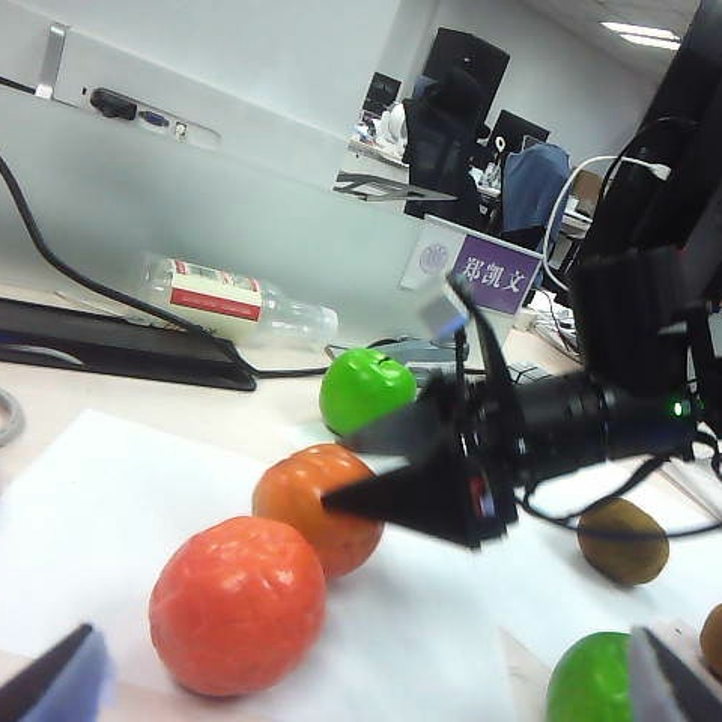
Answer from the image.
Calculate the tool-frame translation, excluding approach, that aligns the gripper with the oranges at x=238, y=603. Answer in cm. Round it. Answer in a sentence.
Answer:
The alignment correction needed for the oranges at x=238, y=603 in the tool frame is 7 centimetres left and 15 centimetres down.
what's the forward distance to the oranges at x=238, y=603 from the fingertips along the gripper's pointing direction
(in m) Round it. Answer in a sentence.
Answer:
The remaining forward travel before the fingers are even with the oranges at x=238, y=603 is 0.14 metres.
